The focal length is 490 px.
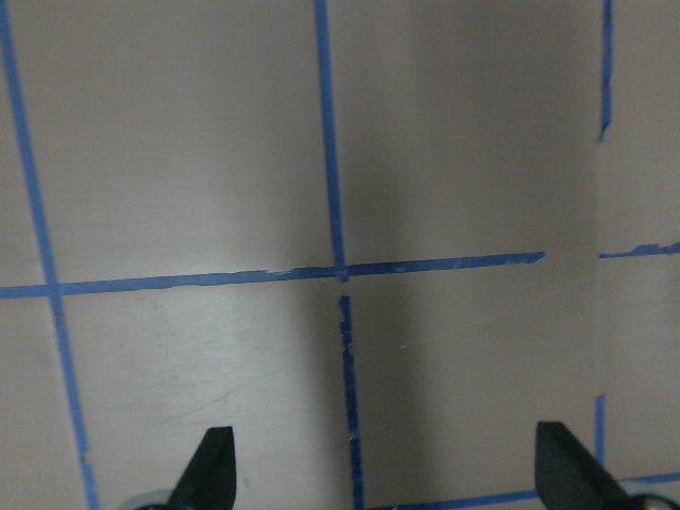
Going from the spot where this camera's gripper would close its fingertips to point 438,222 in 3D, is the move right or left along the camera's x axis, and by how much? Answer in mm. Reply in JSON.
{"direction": "right", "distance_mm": 72}

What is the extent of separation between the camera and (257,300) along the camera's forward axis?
44.6cm

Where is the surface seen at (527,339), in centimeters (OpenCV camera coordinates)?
(17.2, 8.0, 46.2)

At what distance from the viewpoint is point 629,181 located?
0.437 metres

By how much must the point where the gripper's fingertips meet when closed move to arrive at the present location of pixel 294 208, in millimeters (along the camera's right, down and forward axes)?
(-56, -98, 271)

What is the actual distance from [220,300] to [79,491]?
0.797ft

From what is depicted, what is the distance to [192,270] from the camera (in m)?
0.439

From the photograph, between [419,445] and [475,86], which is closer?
[475,86]

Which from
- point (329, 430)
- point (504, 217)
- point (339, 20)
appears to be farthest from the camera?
point (329, 430)

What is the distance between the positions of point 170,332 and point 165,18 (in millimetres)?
268

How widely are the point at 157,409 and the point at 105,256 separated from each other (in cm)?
15.2

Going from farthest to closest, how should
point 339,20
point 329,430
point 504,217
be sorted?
point 329,430 > point 504,217 > point 339,20

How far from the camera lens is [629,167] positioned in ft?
1.425

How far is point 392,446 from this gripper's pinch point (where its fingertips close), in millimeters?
346

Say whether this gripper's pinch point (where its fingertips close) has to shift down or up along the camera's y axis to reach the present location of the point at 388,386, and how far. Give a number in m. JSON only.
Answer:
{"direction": "down", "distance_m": 0.067}

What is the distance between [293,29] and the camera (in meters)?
0.403

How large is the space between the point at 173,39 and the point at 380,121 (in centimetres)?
18.3

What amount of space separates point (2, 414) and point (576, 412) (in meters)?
0.548

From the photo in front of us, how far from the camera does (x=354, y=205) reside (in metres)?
0.433

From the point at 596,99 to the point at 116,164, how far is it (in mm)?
416

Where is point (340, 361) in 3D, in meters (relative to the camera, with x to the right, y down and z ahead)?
(-0.004, 0.101, 0.460)

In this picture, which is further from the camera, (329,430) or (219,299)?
(329,430)

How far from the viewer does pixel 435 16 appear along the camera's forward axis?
405 millimetres

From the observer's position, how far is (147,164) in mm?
420

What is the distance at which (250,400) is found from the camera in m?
0.465

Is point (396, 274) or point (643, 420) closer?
point (396, 274)

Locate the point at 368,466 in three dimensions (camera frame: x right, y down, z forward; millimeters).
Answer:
(23, 209, 482)
